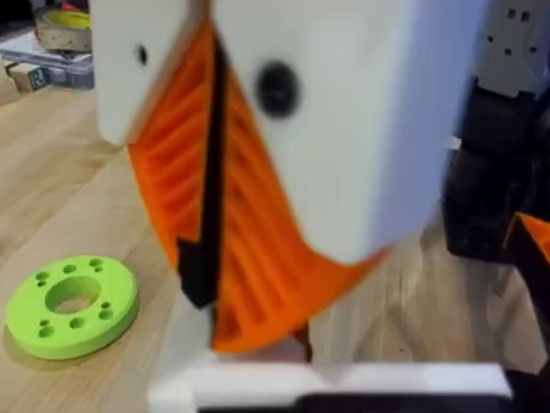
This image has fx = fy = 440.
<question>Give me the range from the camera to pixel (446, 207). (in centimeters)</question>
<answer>Roughly 46.1 centimeters from the viewpoint.</answer>
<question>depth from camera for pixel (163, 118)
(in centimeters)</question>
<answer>Estimated at 13.3 centimeters.</answer>
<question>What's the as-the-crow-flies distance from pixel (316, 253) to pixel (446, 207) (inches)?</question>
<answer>They're about 15.7 inches apart.</answer>
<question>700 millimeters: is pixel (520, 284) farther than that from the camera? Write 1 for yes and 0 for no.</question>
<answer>0</answer>
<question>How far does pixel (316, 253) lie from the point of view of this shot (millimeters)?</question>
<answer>That's 102 millimeters.</answer>
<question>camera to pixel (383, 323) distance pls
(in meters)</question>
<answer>Depth: 0.347 meters.</answer>
